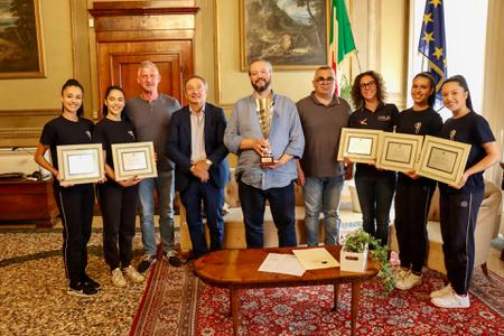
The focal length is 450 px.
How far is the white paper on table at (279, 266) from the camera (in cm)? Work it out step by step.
Edge pixels: (260, 265), (305, 271)
Real size ≈ 24.3 cm
Size in pixels = √((305 − 260)² + (271 − 265)²) = 45 px
Depth = focal length × real size ÷ size in pixels = 450 × 24.3 ÷ 45 = 243.0 cm
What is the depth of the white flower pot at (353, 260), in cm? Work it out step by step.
Edge pixels: (339, 260), (367, 260)
Real size ≈ 14.3 cm
Size in pixels = 367 − 339 = 28 px
Depth = focal length × real size ÷ size in pixels = 450 × 14.3 ÷ 28 = 229.8 cm
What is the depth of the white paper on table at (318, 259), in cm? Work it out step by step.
Edge pixels: (292, 250), (339, 266)
Real size ≈ 27.6 cm
Size in pixels = √((339 − 292)² + (266 − 250)²) = 50 px
Depth = focal length × real size ÷ size in pixels = 450 × 27.6 ÷ 50 = 248.4 cm
